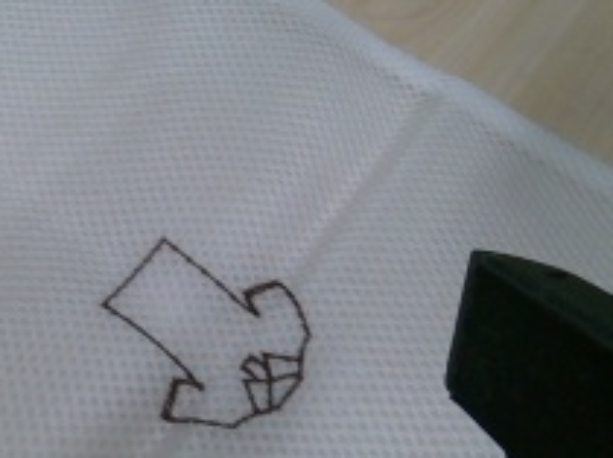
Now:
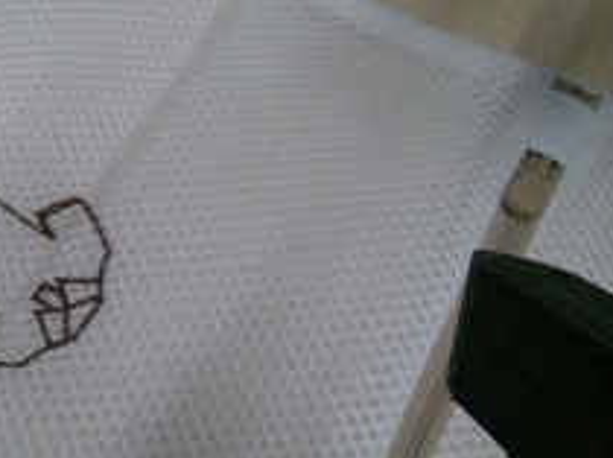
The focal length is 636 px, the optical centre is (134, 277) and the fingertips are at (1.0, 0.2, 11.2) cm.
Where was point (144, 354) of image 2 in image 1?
[338, 430]
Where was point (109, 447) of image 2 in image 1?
out of view
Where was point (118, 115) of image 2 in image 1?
[314, 210]
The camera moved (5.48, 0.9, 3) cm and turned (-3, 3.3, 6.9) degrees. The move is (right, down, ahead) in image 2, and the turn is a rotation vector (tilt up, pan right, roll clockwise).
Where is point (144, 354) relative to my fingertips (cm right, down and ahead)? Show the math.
Same point in image 1: (338, 430)
Lens distortion: small
Without the rotation = (338, 430) rotated by (3, -3.3, -6.9) degrees = (311, 370)
Parallax in x = 311 − 144 = 167 px
Pixels from centre = 311 − 134 = 177 px
Depth = (focal length × move right − pixels from centre × move ahead) ÷ parallax = (636 × 5.48 − 177 × 3) ÷ 167 = (3485.28 − 531) ÷ 167 = 2954.28 ÷ 167 = 17.7 cm
Right of the camera = (x − centre x) × depth ÷ focal length = (144 − 134) × 17.7 ÷ 636 = 0.3 cm
Down from the camera = (y − centre y) × depth ÷ focal length = (354 − 277) × 17.7 ÷ 636 = 2.1 cm
From the fingertips = (right, down, depth) − fingertips = (0.3, 2.1, 17.7) − (1.0, 0.2, 11.2) = (-0.7, 1.9, 6.5) cm
Would closing now pinch that exact spot? no
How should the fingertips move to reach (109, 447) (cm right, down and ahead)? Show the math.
Same point in image 1: out of view, so can't triangulate
Estimated depth ≈ 16.7 cm
Right of the camera = (x − centre x) × depth ÷ focal length = (109 − 134) × 16.7 ÷ 636 = -0.7 cm
Down from the camera = (y − centre y) × depth ÷ focal length = (447 − 277) × 16.7 ÷ 636 = 4.5 cm
From the fingertips = (right, down, depth) − fingertips = (-0.7, 4.5, 16.7) − (1.0, 0.2, 11.2) = (-1.7, 4.3, 5.5) cm
Would closing now pinch that exact spot? no
